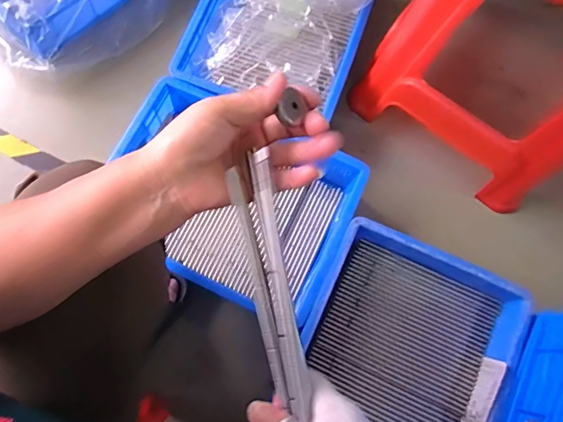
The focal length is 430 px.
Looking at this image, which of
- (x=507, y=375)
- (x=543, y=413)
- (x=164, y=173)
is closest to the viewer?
(x=164, y=173)

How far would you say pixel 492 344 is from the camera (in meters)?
0.719

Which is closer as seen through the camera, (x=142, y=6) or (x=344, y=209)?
(x=344, y=209)

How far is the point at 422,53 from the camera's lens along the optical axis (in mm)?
700

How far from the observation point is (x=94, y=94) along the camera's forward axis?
2.838ft

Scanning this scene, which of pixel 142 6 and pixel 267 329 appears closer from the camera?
pixel 267 329

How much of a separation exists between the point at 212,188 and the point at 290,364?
14.2 centimetres

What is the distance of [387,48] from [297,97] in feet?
1.688

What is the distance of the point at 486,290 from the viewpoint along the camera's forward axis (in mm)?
728

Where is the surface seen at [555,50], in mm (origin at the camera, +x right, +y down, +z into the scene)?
(547, -324, 941)

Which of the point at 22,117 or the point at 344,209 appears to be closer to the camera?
the point at 344,209

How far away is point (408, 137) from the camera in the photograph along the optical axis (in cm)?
84.9

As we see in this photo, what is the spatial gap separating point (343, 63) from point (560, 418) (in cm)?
61.5

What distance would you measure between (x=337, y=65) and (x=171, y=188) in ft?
1.905

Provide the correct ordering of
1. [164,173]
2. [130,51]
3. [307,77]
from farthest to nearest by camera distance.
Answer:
[130,51]
[307,77]
[164,173]

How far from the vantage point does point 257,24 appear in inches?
30.86

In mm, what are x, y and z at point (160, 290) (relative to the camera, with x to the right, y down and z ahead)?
(-127, 83, 435)

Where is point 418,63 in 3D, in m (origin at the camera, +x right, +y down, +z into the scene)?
(0.214, -0.235, 0.718)

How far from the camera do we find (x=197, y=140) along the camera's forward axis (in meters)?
0.289

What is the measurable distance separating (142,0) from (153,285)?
2.334ft

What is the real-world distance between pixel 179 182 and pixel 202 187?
0.017m

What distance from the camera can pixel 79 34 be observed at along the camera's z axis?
86.7 centimetres

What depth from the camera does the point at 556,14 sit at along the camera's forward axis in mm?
953
